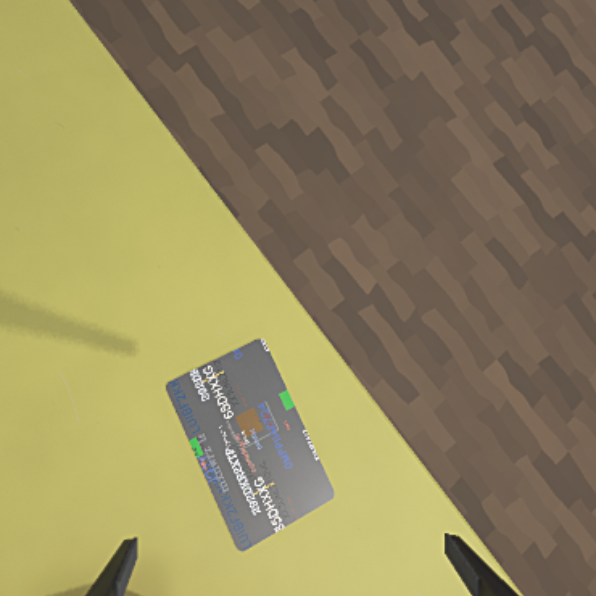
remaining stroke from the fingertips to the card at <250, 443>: 4.6 in
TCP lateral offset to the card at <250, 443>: 0.4 in to the left
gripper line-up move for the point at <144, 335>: 2.4 in to the left, 1.5 in up
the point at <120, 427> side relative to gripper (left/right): Left
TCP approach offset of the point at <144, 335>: 4.7 in
